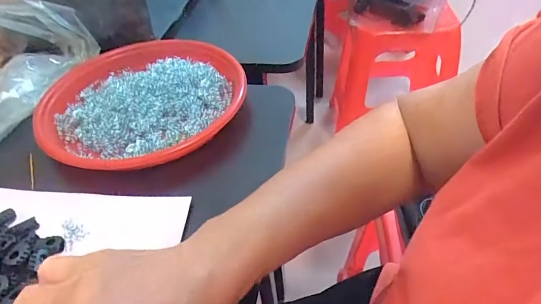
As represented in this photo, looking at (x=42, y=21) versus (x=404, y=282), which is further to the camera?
(x=42, y=21)

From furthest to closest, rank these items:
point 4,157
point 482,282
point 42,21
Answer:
1. point 42,21
2. point 4,157
3. point 482,282

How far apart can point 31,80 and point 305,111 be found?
3.685 ft

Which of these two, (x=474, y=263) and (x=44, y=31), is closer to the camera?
(x=474, y=263)

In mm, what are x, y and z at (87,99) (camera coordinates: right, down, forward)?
(-219, -63, 458)

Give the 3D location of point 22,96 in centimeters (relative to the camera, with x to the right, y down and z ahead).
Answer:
(-30.0, -6.8, 46.3)

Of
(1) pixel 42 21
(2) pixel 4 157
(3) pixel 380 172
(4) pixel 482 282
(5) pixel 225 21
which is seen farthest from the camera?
(5) pixel 225 21

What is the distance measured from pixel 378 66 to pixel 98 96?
1213 millimetres

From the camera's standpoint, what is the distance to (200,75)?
0.462 metres

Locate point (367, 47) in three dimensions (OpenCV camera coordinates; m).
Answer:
(0.291, -0.313, 1.148)

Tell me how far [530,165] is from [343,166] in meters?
0.132

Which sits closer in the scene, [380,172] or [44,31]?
[380,172]

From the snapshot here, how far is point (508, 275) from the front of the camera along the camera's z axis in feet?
0.619

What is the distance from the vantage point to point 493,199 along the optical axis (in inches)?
8.63

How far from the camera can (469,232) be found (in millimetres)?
225

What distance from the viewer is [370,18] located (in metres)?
1.090

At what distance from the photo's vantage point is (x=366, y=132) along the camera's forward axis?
32.4cm

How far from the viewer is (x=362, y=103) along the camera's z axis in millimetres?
1407

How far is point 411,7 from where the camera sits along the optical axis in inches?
43.27

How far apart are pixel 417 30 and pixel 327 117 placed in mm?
426

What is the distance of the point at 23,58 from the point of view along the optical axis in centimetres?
51.4

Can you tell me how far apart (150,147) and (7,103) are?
0.646 ft

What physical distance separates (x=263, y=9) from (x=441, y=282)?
2.349 feet
